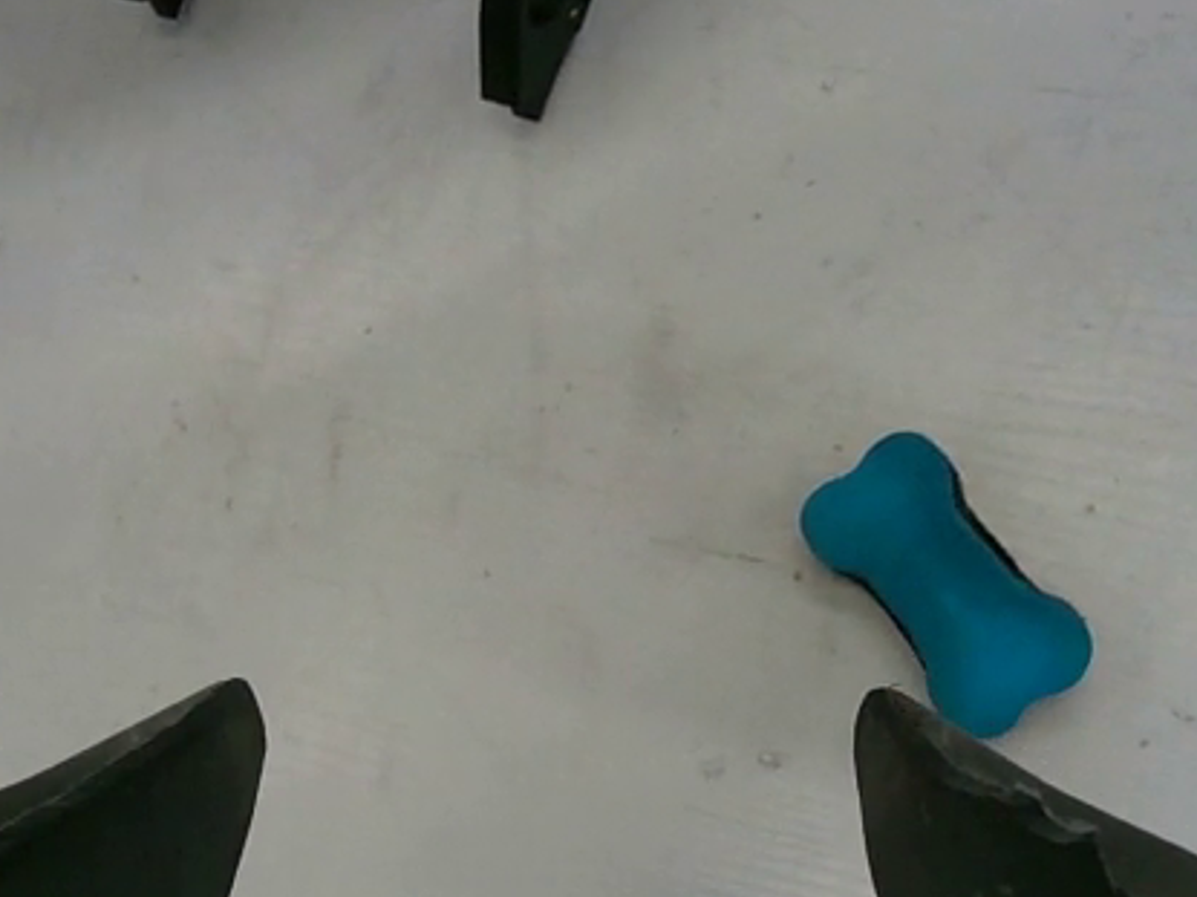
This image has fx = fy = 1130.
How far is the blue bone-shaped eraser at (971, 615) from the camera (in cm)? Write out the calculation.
Physical span ≈ 6.9 cm
Endpoints: (855, 467), (1038, 700)
Apparent span = √((1038 - 855)² + (700 - 467)²) = 296 px
Depth = focal length × physical span / apparent span = 1130 × 6.9 / 296 = 26.3 cm
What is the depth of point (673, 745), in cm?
30.6
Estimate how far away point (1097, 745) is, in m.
0.268
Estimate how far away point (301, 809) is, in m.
0.346
